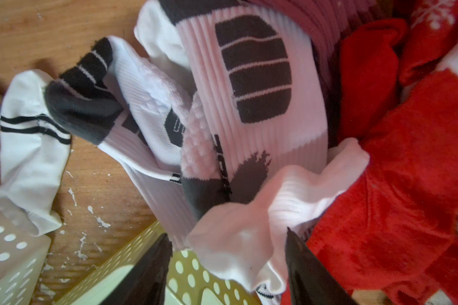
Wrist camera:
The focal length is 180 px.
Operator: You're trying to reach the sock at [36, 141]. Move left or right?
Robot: Left.
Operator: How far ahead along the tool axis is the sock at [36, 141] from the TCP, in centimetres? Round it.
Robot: 11 centimetres.
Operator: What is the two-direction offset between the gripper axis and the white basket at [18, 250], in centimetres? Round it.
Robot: Left: 22 centimetres / down: 10 centimetres.
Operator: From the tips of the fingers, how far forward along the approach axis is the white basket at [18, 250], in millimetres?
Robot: 60 millimetres.
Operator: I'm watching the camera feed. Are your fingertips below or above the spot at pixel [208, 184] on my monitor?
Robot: Below.
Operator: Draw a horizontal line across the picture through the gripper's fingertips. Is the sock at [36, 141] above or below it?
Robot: Above.
